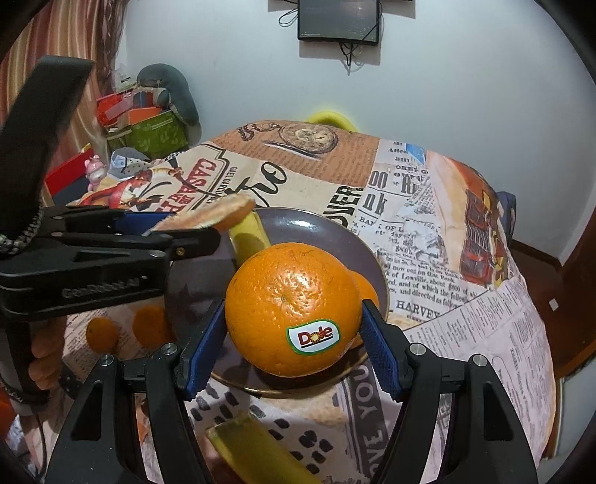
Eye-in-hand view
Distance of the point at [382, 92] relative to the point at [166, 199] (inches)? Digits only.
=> 44.0
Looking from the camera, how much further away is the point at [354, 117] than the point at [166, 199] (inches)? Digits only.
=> 29.0
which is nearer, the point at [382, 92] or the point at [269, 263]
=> point at [269, 263]
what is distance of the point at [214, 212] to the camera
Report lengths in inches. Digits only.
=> 5.5
